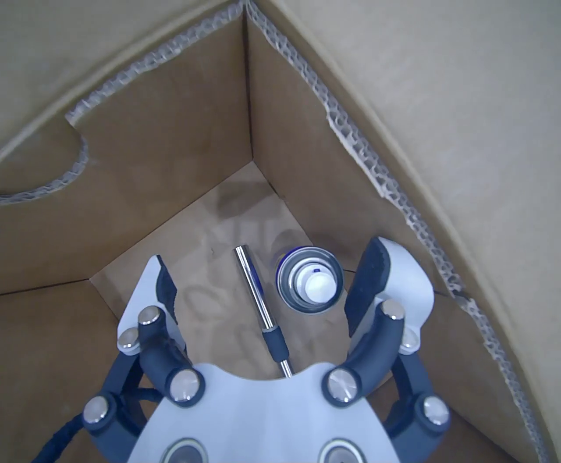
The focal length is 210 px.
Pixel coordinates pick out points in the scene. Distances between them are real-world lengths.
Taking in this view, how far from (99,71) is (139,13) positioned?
25 millimetres

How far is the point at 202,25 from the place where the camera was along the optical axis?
78 mm

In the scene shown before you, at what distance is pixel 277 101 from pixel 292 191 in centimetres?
8.4

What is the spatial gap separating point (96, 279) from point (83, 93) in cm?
21.3

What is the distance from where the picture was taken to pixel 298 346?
8.91 inches

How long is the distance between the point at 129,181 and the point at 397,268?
0.513 feet

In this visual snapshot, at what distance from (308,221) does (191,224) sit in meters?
0.123

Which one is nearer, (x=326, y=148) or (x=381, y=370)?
(x=381, y=370)

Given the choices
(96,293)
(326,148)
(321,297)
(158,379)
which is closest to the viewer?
(158,379)

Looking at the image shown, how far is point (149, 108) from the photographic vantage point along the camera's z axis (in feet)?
0.315

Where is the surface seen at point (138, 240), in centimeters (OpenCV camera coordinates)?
(-14.3, 1.1, 21.9)

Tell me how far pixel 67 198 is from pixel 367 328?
157 mm

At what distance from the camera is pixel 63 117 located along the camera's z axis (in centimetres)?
7.3

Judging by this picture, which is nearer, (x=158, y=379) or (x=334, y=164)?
(x=158, y=379)

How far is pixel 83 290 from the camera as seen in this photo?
0.199 meters

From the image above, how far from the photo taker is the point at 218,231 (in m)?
0.227

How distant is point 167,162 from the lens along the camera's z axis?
0.140 m

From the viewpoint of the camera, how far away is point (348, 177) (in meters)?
0.103

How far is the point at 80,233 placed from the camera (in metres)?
0.142

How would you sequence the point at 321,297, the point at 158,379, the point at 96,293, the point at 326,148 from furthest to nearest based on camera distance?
the point at 96,293
the point at 321,297
the point at 326,148
the point at 158,379

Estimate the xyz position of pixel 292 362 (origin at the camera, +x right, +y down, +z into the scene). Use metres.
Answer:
(0.018, 0.142, 0.225)

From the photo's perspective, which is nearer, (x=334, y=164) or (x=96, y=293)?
(x=334, y=164)

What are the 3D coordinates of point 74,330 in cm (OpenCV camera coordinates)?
(-17.1, 8.5, 17.1)
